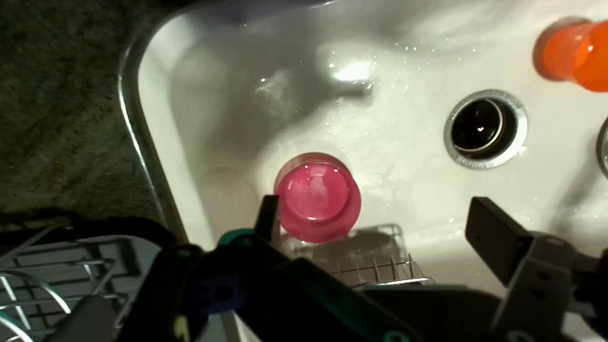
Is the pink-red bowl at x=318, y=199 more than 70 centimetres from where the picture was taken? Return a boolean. False
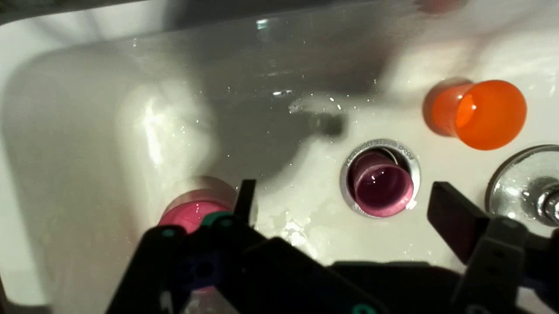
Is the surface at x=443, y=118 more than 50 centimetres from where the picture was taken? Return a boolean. False
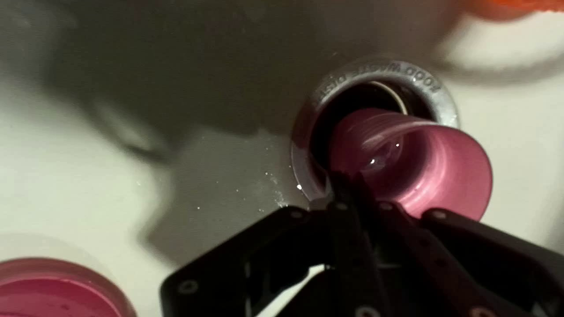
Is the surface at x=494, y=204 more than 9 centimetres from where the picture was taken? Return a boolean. True
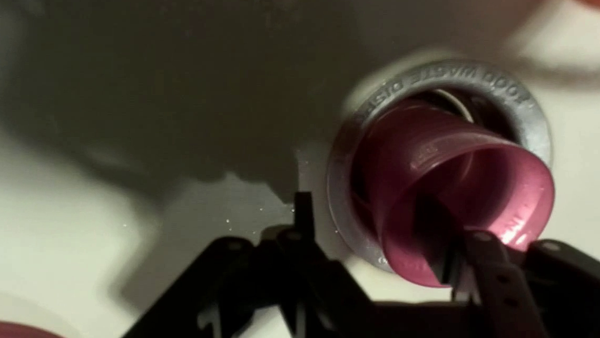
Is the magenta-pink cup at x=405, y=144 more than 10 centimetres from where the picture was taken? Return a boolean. True
